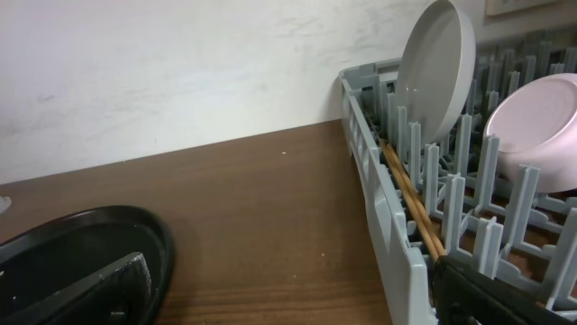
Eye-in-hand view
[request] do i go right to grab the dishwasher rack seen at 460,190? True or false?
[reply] True.
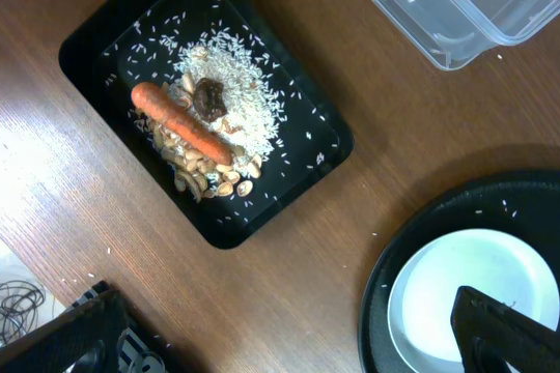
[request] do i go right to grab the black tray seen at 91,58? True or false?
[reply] False.
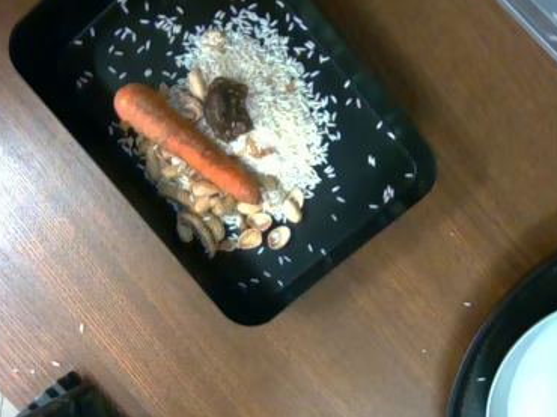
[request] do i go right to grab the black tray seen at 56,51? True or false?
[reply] False.
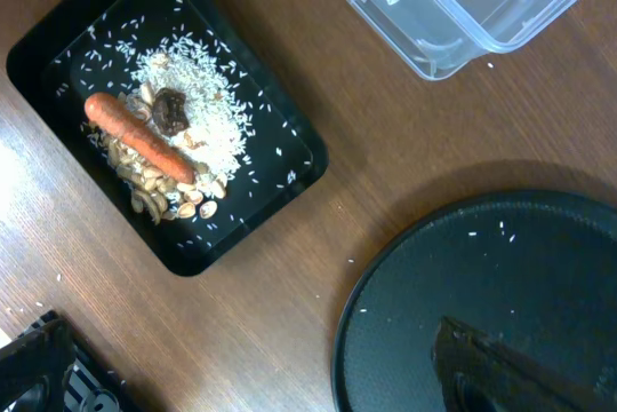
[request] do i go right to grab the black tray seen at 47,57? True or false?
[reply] False.
